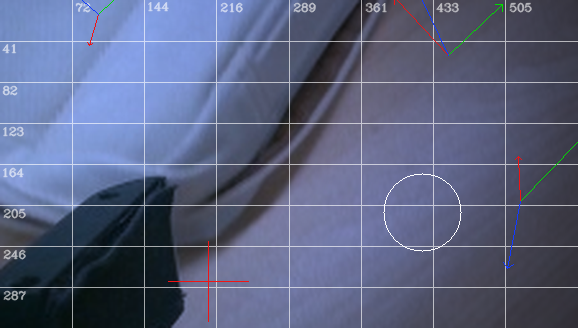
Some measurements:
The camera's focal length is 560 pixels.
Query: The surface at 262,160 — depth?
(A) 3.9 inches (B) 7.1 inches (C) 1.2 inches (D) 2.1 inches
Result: B
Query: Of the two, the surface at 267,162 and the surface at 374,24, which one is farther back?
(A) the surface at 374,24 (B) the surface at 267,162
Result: A
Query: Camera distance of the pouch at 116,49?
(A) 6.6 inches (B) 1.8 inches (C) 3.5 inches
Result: A
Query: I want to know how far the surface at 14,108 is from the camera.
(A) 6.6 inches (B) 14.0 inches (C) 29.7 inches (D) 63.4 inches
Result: A
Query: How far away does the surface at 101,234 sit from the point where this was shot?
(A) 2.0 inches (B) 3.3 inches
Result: B
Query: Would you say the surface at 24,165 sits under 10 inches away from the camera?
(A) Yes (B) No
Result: A
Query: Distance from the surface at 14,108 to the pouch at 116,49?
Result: 1.3 inches
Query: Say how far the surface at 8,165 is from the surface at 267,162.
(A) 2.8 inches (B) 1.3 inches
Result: A
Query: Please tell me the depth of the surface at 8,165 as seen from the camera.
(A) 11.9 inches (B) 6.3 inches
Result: B
